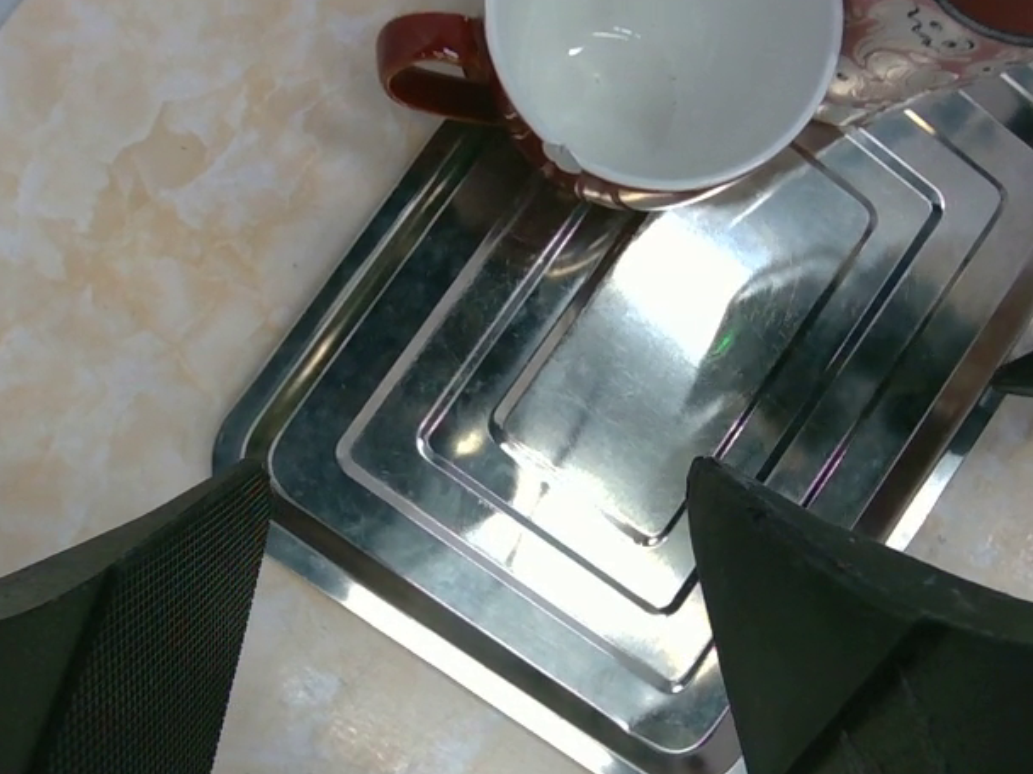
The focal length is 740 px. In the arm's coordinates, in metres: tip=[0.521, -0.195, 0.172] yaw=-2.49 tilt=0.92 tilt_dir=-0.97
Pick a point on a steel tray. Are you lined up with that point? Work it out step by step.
Steel tray: pixel (542, 347)
Spot straight below the gripper: (455, 447)
Offset right in the picture: about 0.036 m
Offset up in the picture: about 0.041 m
Picture right, in the arm's axes = (cos(yaw), sin(yaw)) = (cos(-2.49), sin(-2.49)) = (-0.795, -0.606)
Picture up, in the arm's axes = (-sin(yaw), cos(yaw)) = (0.606, -0.795)
Move = offset right * picture right + offset up * picture up = 0.036 * (-0.795, -0.606) + 0.041 * (0.606, -0.795) = (-0.004, -0.054) m
Target = tip + move = (0.521, -0.195) + (-0.004, -0.054) = (0.517, -0.249) m
Distance to move = sqrt((-0.004)^2 + (-0.054)^2) = 0.054 m
Lined up (within 0.02 m)? 0.054 >= 0.02, so no
